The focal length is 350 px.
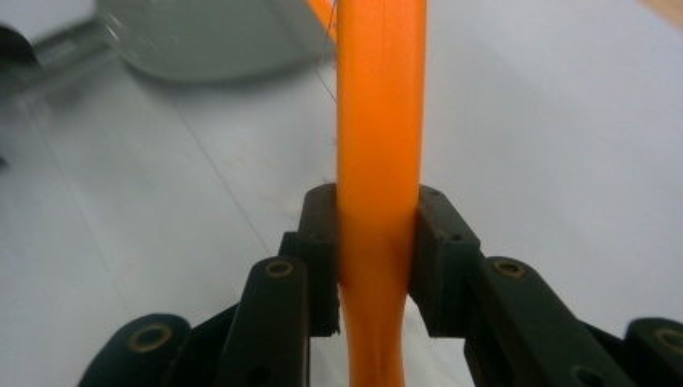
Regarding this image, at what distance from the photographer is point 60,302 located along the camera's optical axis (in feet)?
0.72

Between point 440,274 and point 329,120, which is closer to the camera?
point 440,274

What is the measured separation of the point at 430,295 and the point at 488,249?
134 millimetres

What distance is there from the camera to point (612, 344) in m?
0.06

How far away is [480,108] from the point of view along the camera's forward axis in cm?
22.3

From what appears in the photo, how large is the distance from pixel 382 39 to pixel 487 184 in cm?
15.3

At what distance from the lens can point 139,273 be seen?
219mm

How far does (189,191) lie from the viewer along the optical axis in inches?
9.07

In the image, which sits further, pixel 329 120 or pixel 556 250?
pixel 329 120

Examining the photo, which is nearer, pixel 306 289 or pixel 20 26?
pixel 306 289

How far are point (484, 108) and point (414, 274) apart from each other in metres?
0.17

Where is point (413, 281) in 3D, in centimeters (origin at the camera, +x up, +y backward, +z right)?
(-2.4, -9.3, 1.9)

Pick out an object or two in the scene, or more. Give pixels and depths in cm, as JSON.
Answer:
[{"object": "orange brush handle", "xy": [379, 121], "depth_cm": 8.5}]

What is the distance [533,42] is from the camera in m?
0.23

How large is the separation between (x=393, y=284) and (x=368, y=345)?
1.9 cm

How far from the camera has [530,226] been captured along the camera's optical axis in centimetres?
20.0

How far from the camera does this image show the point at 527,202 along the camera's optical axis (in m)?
0.20

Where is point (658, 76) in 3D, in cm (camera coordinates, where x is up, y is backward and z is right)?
(7.2, -21.6, 19.7)
